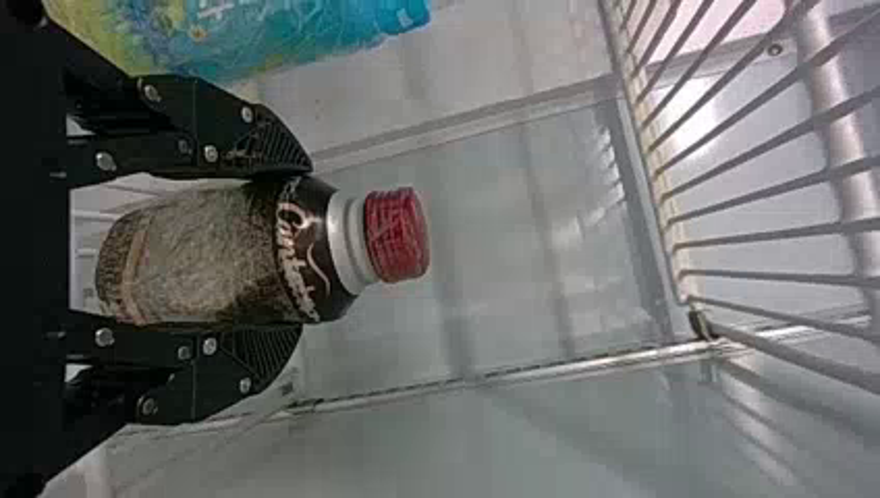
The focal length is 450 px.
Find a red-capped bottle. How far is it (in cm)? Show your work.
Position in the image: (385, 235)
Opposite edges: (102, 250), (428, 250)
Size in pixels = 428 - 102 = 326 px
Physical size ≈ 13.5 cm
Distance from the camera = focal length · physical size / size in pixels = 450 · 13.5 / 326 = 18.6 cm
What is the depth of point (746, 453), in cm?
14.0
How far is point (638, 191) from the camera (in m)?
0.319
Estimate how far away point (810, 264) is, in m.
0.300
